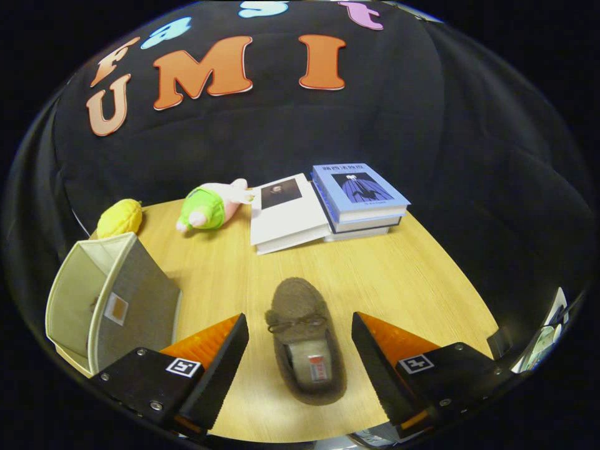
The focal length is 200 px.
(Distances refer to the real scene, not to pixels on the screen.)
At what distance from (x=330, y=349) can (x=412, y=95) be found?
0.937 m

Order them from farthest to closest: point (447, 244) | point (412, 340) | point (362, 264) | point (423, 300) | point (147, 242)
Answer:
point (447, 244)
point (147, 242)
point (362, 264)
point (423, 300)
point (412, 340)

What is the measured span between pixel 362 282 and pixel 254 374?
0.252m

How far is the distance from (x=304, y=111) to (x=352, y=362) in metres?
0.755

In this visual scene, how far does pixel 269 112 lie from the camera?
57.2 centimetres

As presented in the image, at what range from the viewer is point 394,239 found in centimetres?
43.2

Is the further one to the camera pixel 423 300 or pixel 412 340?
pixel 423 300

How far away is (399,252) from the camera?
15.61 inches

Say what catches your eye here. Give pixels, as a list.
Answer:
- storage box [109, 302]
- yellow toy [119, 217]

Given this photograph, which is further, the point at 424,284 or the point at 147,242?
the point at 147,242

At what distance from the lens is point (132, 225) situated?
1.467ft

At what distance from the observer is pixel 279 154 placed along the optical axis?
26.80 inches

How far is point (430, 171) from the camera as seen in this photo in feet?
2.547

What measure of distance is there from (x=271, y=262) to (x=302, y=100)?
1.916 feet

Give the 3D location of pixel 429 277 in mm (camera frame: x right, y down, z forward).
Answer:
(252, 114, 328)

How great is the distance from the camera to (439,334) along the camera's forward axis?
0.223m

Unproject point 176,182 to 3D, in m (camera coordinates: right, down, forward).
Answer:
(-0.466, -0.188, 0.662)

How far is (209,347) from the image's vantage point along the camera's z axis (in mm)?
87
